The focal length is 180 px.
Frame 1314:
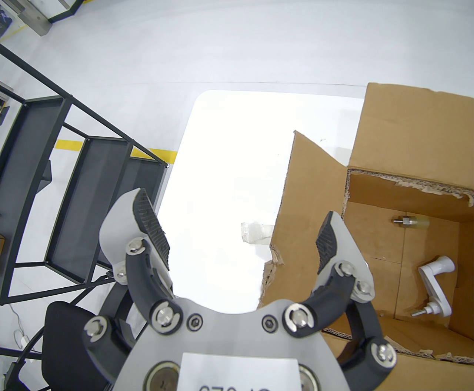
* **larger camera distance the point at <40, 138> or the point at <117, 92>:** The point at <117, 92>
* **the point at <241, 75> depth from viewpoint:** 51.1 inches
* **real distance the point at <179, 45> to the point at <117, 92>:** 27.8 inches
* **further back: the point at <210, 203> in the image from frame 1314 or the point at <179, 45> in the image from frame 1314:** The point at <179, 45> in the image from frame 1314
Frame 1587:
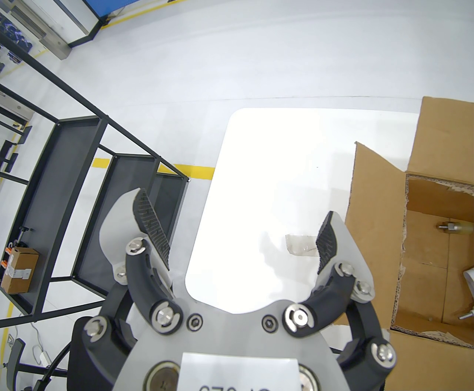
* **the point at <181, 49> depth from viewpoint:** 70.4 inches
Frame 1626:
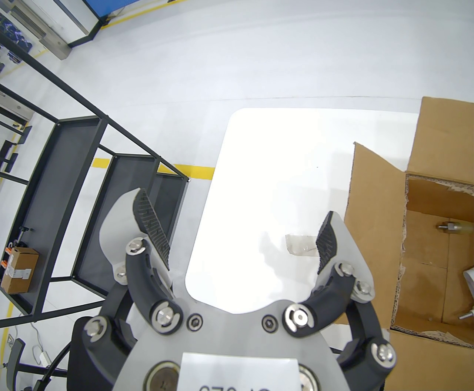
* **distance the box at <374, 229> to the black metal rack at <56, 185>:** 39.8 inches
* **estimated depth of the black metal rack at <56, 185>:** 26.9 inches
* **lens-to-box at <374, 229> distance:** 8.9 inches
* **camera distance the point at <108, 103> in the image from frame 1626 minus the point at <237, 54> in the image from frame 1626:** 12.8 inches
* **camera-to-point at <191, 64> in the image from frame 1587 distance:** 65.9 inches
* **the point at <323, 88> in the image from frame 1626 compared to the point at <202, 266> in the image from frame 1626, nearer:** The point at <202, 266> in the image from frame 1626
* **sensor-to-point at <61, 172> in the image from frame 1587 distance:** 27.5 inches
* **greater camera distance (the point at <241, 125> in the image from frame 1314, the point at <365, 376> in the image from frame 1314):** The point at <241, 125> in the image from frame 1314
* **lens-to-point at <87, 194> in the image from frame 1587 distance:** 63.0 inches
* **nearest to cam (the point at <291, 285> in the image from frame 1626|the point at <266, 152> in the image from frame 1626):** The point at <291, 285> in the image from frame 1626
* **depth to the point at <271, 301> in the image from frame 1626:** 15.9 inches
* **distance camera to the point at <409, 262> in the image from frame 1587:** 13.8 inches
